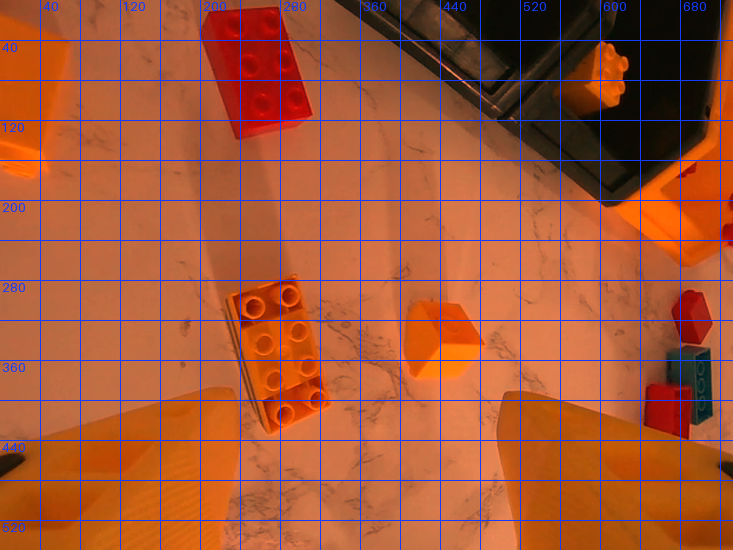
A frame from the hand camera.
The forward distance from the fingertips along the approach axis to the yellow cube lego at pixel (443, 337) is 12 cm.
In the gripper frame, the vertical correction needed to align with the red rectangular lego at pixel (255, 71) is 5 cm up.
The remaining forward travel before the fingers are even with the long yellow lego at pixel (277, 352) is 8 cm.
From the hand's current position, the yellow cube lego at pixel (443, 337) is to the right.
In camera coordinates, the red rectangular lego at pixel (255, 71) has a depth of 19 cm.
